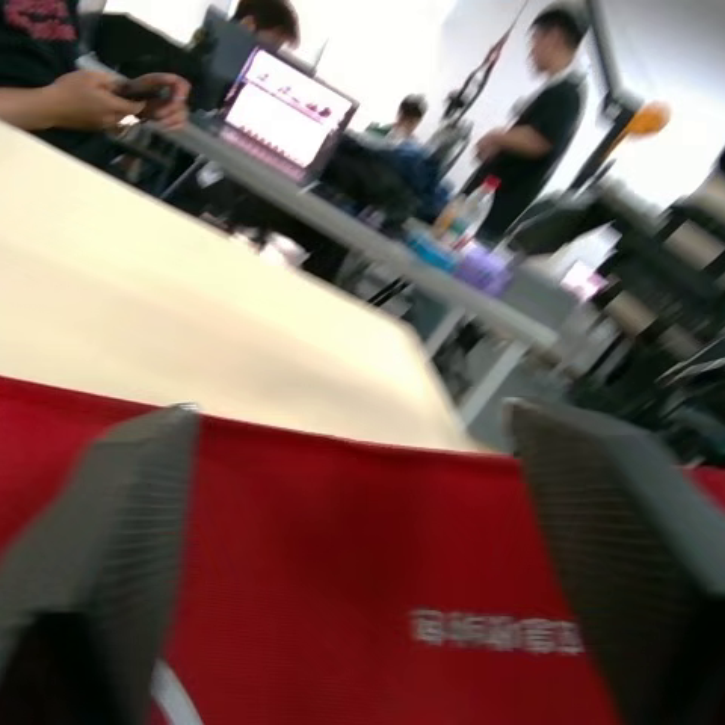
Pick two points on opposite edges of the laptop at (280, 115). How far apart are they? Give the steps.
Actual size ≈ 26.3 cm
Edge pixels: (233, 88), (336, 147)
Size in pixels = sqrt((336 - 233)^2 + (147 - 88)^2) = 119 px
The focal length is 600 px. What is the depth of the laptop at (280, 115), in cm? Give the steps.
Depth = focal length * actual size / size in pixels = 600 * 26.3 / 119 = 132.6 cm
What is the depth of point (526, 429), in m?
0.101
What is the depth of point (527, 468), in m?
0.101
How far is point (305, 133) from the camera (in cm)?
127.5
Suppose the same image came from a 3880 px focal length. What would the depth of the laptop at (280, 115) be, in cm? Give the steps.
Depth = focal length * actual size / size in pixels = 3880 * 26.3 / 119 = 857.5 cm
